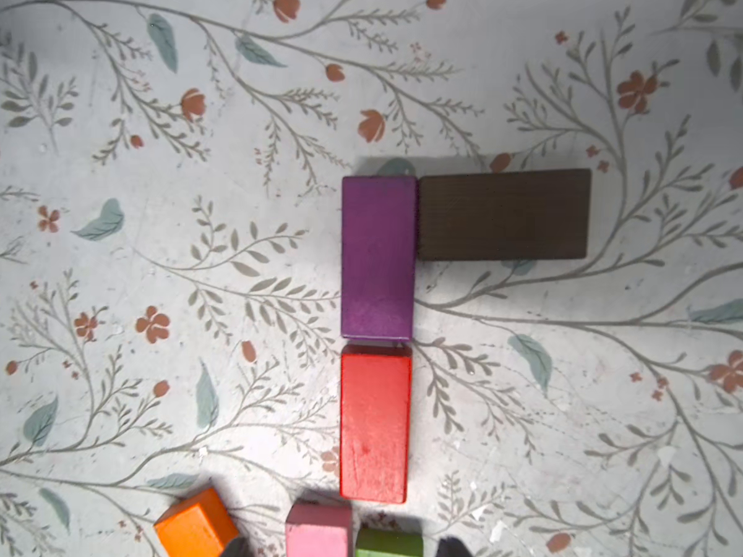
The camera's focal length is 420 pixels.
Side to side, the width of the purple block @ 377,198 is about 28 mm.
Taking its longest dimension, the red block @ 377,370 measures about 62 mm.
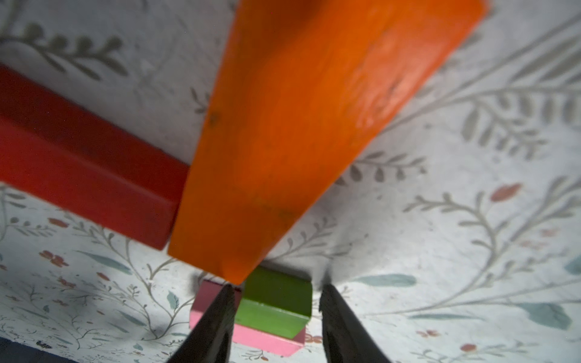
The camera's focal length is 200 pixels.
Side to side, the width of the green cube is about 30 mm.
